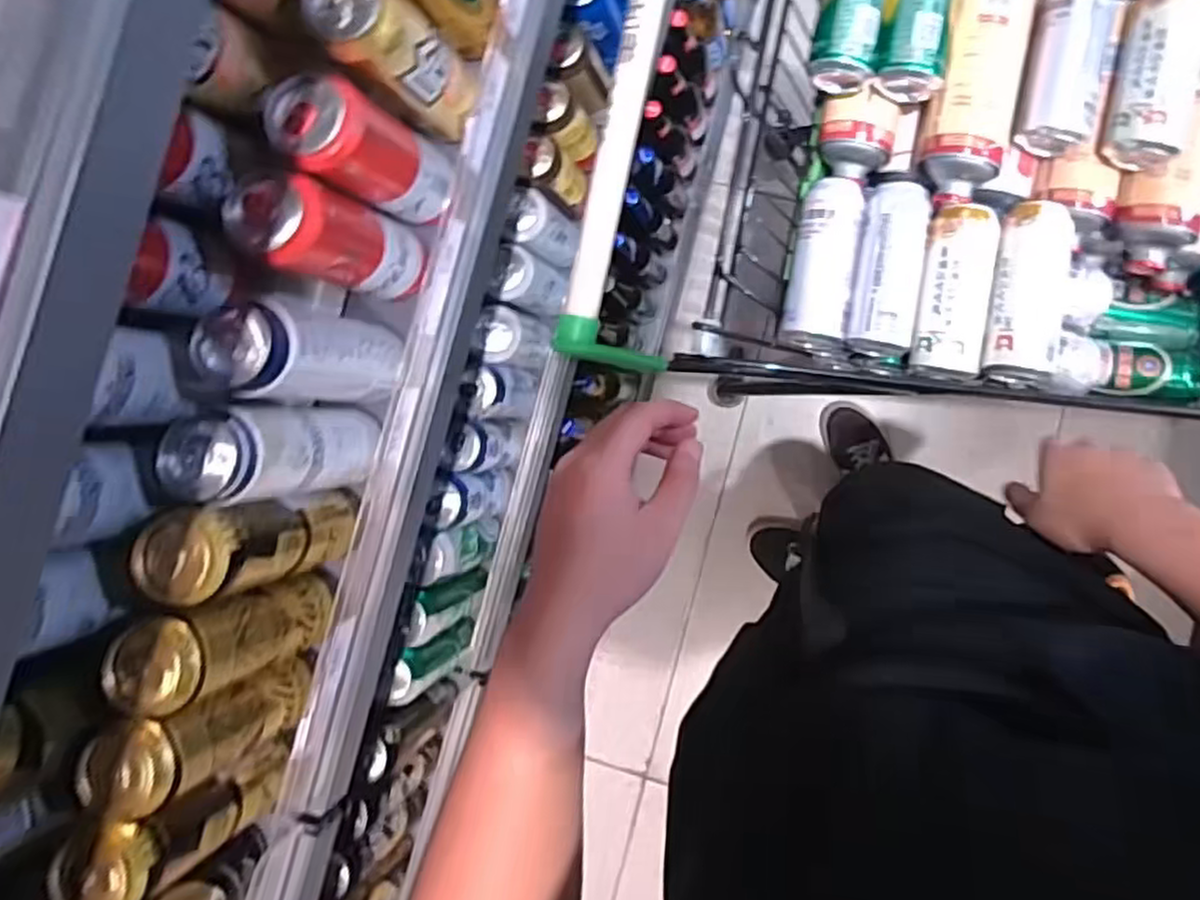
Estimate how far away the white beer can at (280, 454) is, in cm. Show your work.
Endpoints: (154, 454), (376, 454)
True size ≈ 16.8 cm
Apparent size = 376 - 154 = 222 px
Focal length ≈ 720 px
Distance from the camera = focal length * true size / apparent size = 720 * 16.8 / 222 = 54.5 cm
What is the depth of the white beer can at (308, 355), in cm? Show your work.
Endpoints: (188, 341), (402, 356)
True size ≈ 16.0 cm
Apparent size = sqrt((402 - 188)^2 + (356 - 341)^2) = 215 px
Distance from the camera = focal length * true size / apparent size = 720 * 16.0 / 215 = 53.6 cm
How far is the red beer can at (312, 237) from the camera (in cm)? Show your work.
Endpoints: (232, 193), (420, 287)
True size ≈ 15.9 cm
Apparent size = sqrt((420 - 232)^2 + (287 - 193)^2) = 210 px
Distance from the camera = focal length * true size / apparent size = 720 * 15.9 / 210 = 54.5 cm
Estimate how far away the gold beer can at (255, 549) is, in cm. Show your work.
Endpoints: (126, 565), (353, 539)
True size ≈ 17.1 cm
Apparent size = sqrt((353 - 126)^2 + (565 - 539)^2) = 228 px
Distance from the camera = focal length * true size / apparent size = 720 * 17.1 / 228 = 54.0 cm
